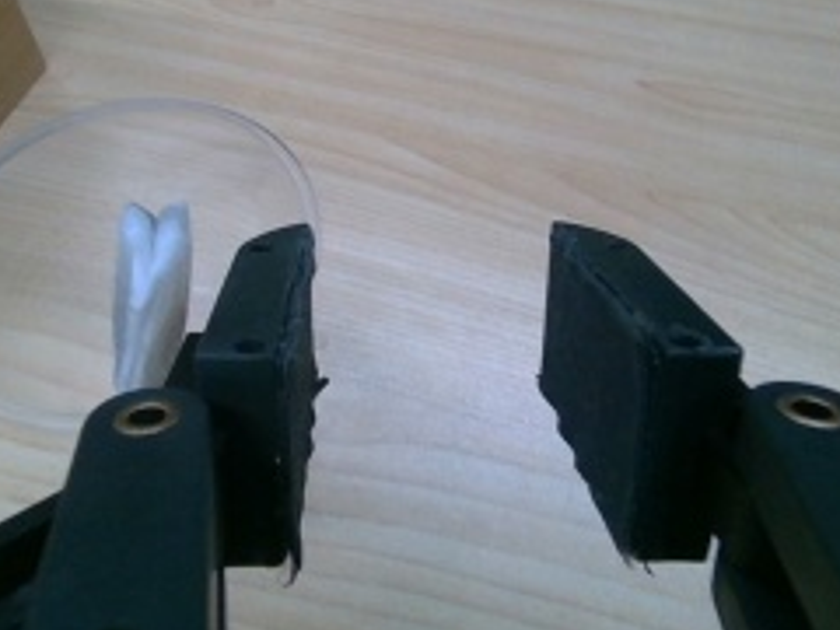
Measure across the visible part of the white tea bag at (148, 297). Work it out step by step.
True size ≈ 1.3 cm
Endpoints: (117, 297), (187, 297)
Apparent size = 187 − 117 = 70 px
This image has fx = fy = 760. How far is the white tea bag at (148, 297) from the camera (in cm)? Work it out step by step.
Depth = focal length × true size / apparent size = 760 × 1.3 / 70 = 14.1 cm
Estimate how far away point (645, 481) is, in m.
0.076
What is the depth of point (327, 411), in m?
0.213
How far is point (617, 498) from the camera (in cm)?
8.1
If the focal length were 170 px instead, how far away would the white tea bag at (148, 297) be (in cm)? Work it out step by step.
Depth = focal length × true size / apparent size = 170 × 1.3 / 70 = 3.2 cm
